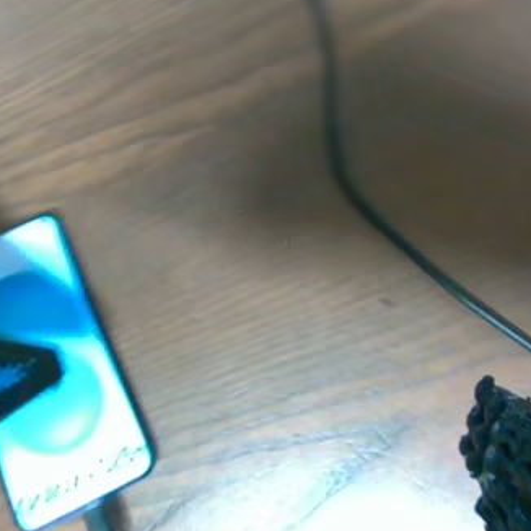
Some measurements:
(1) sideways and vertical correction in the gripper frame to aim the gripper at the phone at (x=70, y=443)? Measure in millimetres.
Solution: left 64 / down 136
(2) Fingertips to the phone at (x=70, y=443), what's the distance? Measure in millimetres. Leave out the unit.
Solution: 205
